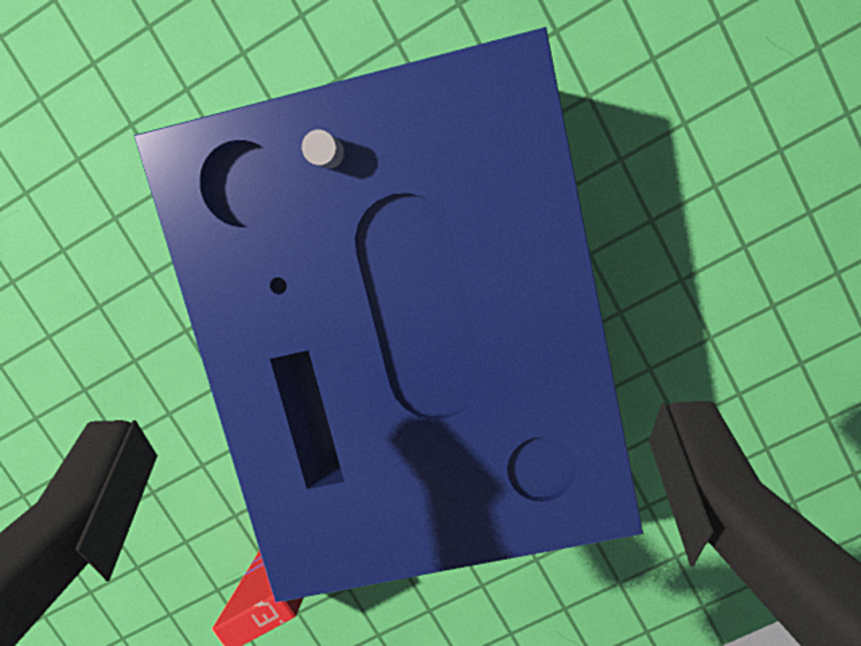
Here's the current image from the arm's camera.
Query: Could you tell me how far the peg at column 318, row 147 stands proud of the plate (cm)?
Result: 1.2 cm
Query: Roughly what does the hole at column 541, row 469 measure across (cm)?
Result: 2.1 cm
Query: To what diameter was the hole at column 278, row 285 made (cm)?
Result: 0.5 cm
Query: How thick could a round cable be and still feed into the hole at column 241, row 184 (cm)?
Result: 2.4 cm
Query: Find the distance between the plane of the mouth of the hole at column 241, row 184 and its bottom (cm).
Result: 0.6 cm
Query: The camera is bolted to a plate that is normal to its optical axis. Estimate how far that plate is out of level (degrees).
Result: 10°
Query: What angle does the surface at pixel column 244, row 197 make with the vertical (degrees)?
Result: 90°
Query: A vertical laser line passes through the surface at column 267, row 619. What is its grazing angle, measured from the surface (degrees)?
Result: 90°
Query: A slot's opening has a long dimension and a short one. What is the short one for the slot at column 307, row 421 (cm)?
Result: 1.2 cm
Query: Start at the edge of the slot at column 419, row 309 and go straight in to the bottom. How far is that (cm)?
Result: 0.3 cm
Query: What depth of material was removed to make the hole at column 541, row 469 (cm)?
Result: 0.3 cm
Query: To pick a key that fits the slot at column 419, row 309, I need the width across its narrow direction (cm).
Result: 2.8 cm
